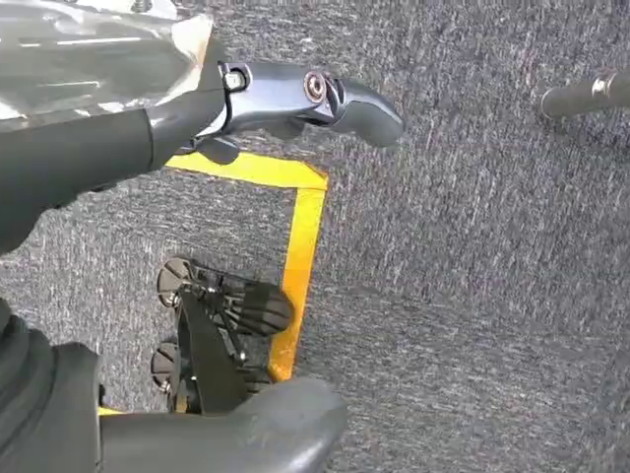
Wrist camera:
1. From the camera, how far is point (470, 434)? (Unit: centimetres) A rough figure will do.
About 68 cm.
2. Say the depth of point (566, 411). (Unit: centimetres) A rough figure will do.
About 66 cm.
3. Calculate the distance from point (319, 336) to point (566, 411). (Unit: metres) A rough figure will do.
About 0.40 m.
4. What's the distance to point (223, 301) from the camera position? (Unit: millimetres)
About 606 mm.
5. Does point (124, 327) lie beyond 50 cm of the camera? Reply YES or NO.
YES.
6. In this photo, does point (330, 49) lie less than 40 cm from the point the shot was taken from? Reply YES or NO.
NO.
